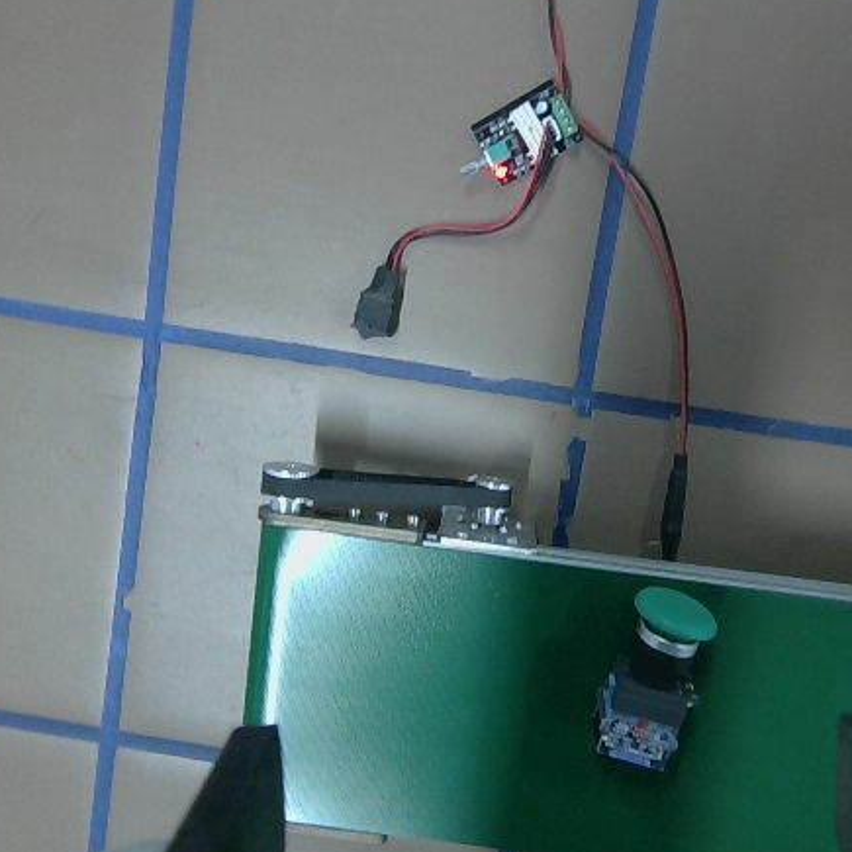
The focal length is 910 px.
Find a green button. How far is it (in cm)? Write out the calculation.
Position in the image: (668, 612)
Edges: (636, 596), (713, 634)
Size in the image = √((713 - 636)² + (634 - 596)²) = 86 px
Actual size ≈ 3.8 cm
Depth = focal length · actual size / size in the image = 910 · 3.8 / 86 = 40.2 cm
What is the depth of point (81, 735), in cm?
53.1
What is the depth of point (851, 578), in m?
0.505
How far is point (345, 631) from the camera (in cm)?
43.6
